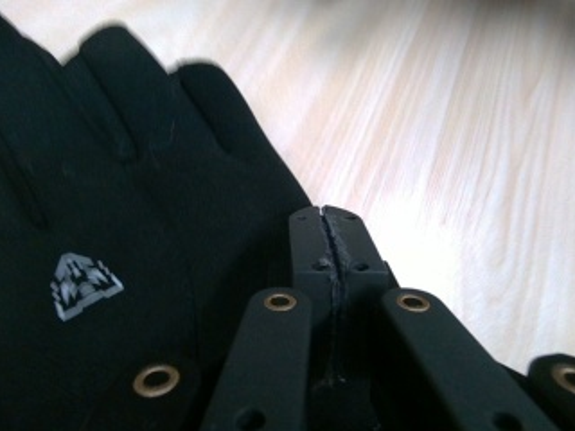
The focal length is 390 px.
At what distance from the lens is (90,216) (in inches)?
4.03

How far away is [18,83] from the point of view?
0.396 feet

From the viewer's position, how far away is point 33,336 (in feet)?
0.280

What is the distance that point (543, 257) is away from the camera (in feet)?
0.540

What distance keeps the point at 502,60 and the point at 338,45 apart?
9.8 cm

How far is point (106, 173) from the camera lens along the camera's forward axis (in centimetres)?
11.5

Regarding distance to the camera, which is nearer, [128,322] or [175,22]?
[128,322]

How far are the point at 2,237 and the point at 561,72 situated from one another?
0.276 m

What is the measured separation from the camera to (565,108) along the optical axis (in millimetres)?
210

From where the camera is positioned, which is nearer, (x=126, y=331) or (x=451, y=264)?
(x=126, y=331)

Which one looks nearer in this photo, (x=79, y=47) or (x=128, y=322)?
(x=128, y=322)

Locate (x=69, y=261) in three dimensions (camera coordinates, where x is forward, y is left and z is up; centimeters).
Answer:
(9.4, 5.3, -1.1)

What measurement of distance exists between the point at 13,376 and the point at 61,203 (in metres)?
0.043

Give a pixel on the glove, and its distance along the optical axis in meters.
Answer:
(42, 180), 0.105 meters

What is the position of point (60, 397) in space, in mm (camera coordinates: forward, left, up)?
(81, 48, -38)

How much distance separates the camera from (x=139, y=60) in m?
0.152

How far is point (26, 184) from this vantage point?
0.337 feet

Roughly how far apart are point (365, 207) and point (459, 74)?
10.3 centimetres
